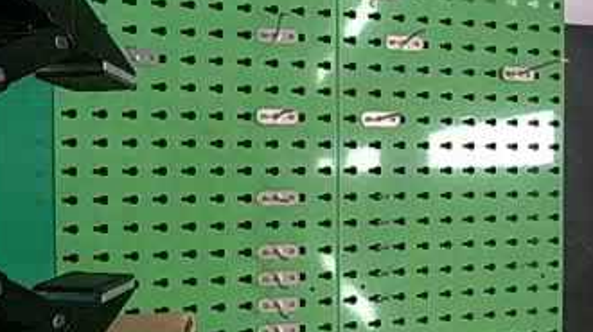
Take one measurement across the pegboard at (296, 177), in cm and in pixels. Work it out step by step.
True size ≈ 109.1 cm
Edges: (56, 177), (561, 177)
Apparent size = 561 − 56 = 505 px
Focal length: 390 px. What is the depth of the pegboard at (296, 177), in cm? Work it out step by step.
Distance from the camera = focal length × true size / apparent size = 390 × 109.1 / 505 = 84.3 cm
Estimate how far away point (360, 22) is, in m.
0.822
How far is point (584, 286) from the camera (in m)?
1.011
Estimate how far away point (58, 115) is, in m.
0.737
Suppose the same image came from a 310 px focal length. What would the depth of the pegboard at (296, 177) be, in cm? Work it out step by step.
Distance from the camera = focal length × true size / apparent size = 310 × 109.1 / 505 = 67.0 cm
